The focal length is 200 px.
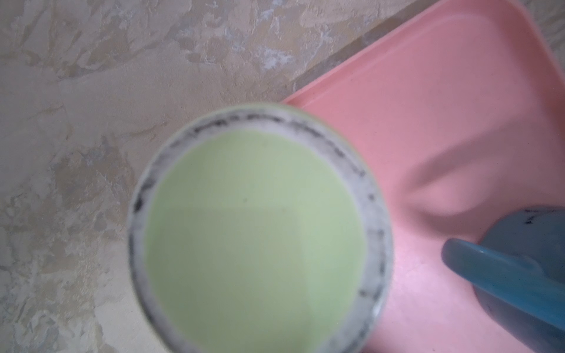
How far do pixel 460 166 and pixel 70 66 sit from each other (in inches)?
12.10

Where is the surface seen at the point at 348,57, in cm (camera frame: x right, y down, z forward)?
(5.5, -7.5, 13.9)

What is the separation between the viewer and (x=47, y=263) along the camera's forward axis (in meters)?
0.174

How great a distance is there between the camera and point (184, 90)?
0.155m

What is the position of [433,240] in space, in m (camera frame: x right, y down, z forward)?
(0.110, 0.044, 0.133)

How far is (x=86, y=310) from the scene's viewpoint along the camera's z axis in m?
0.170

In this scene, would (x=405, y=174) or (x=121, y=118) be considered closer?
(x=405, y=174)

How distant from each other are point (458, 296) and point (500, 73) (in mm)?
138

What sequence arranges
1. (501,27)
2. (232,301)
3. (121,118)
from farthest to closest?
(121,118) → (501,27) → (232,301)

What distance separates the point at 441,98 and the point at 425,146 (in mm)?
31

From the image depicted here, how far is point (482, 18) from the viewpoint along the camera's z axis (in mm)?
124

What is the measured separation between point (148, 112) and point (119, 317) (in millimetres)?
163

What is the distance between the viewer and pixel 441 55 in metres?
0.129

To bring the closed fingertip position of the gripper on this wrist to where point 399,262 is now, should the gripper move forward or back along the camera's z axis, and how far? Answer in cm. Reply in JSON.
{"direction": "forward", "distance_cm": 4.2}

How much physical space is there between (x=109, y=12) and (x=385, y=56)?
8.54 inches

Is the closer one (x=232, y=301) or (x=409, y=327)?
(x=232, y=301)

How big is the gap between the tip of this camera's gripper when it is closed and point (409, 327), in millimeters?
117

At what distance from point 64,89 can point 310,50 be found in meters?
0.206

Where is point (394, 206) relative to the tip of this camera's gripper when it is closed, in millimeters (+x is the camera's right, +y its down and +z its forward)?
(86, -28, 41)

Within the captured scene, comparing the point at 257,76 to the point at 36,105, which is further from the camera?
the point at 36,105

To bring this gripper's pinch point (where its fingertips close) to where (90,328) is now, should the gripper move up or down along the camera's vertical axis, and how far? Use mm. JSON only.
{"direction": "down", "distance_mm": 78}

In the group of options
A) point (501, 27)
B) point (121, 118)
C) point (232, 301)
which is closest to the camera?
point (232, 301)

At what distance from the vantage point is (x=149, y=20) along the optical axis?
15.7 centimetres

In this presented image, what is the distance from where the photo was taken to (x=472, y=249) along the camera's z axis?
97 mm

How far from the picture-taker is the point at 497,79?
126 mm

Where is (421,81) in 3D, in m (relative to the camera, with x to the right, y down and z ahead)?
(0.101, -0.055, 0.131)

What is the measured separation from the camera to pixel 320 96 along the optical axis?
0.454 feet
